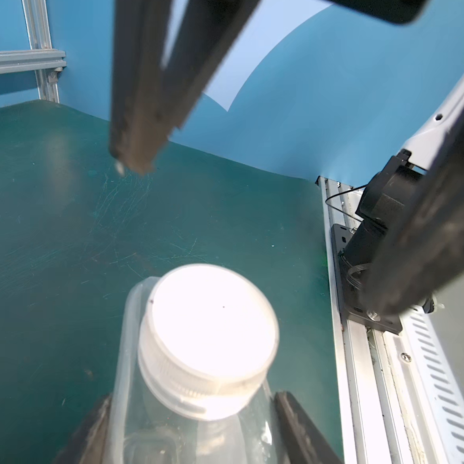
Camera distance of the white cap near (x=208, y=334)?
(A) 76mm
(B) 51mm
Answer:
A
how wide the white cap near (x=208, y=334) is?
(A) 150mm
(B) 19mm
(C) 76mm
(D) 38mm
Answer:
D
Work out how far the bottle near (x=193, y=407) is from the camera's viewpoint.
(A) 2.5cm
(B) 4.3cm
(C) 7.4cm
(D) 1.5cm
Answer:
C
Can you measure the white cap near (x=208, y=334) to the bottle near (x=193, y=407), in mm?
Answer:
19mm
